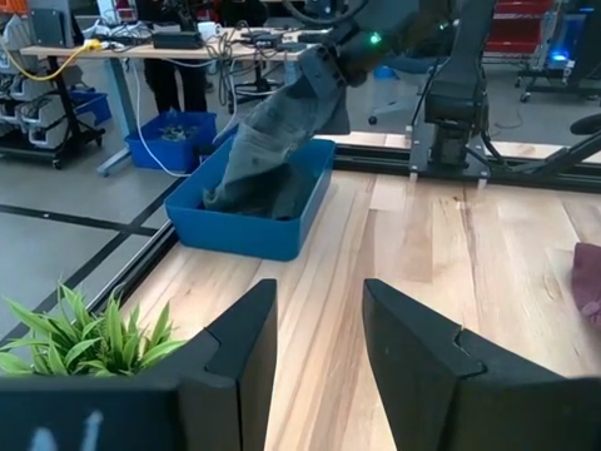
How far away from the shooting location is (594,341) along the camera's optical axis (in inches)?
16.25

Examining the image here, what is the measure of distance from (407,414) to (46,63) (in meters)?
2.928

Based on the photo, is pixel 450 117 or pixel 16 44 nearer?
pixel 450 117

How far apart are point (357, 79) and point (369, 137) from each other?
0.382m

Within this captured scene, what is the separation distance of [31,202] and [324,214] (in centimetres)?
238.2

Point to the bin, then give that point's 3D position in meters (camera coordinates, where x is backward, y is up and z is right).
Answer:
(244, 226), at (-0.513, -0.001, -0.071)

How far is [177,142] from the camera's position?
248.6 cm

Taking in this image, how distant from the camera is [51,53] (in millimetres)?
2155

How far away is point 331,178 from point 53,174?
2574 mm

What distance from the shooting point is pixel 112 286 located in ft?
1.519

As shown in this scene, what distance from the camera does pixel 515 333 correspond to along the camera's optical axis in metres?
0.422

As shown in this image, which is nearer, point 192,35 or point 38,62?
point 192,35

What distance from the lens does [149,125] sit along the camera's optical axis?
2.745 metres

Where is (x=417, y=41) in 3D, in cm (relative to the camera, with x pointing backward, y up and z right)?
(-41.1, 18.4, 11.7)

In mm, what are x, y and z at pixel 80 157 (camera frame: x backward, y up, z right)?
(-2834, 490, -1577)

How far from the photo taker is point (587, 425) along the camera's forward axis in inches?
1.45

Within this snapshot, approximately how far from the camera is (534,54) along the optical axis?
3.630 metres

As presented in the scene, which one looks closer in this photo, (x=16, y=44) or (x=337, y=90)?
(x=337, y=90)
